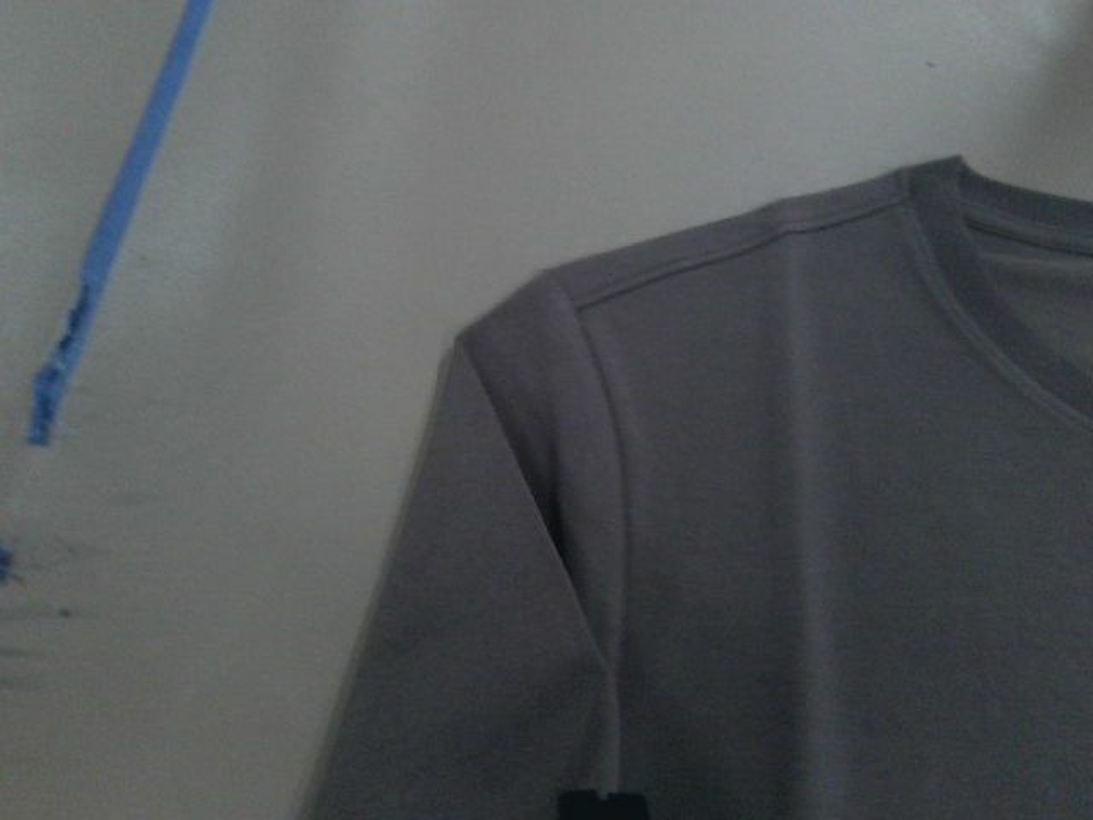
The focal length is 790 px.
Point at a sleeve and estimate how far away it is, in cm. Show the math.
Position in the image: (480, 713)
Endpoints: (397, 539), (618, 606)
Apparent size = sqrt((618 - 397)^2 + (606 - 539)^2) = 231 px
True size: about 6.5 cm
Depth = focal length * true size / apparent size = 790 * 6.5 / 231 = 22.2 cm
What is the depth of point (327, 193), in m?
0.27
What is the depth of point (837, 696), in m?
0.22
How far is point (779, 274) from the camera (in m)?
0.27
